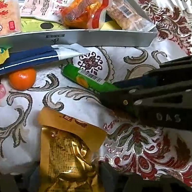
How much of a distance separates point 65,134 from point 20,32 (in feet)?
0.511

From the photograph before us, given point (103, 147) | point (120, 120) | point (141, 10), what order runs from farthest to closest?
point (141, 10) > point (120, 120) > point (103, 147)

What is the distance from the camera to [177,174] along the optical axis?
17.7 cm

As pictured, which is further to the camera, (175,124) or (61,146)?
(61,146)

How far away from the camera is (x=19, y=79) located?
19.2 cm

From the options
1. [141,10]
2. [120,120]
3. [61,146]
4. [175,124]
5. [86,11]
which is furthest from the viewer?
[141,10]

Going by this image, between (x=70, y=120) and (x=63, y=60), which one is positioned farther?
(x=63, y=60)

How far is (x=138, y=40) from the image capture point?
0.271 metres

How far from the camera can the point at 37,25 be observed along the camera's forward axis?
0.827 ft

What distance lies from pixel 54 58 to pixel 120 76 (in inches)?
3.61

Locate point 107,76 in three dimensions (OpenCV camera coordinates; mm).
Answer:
(16, -26, 238)

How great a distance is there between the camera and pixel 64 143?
0.139 m

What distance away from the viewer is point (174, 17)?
357 mm

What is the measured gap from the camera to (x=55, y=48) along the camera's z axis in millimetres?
203

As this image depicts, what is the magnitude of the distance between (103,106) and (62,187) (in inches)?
3.76

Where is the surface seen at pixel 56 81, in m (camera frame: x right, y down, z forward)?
(-0.048, -0.018, 0.221)

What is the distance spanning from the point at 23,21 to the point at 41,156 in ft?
0.717

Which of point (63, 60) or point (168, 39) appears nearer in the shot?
point (63, 60)

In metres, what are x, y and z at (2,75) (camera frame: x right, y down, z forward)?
(-0.112, -0.028, 0.198)

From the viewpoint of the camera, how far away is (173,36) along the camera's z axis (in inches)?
11.75

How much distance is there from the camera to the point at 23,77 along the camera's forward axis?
0.633 ft

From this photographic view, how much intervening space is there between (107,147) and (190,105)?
0.302ft

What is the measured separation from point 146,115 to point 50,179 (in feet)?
0.281
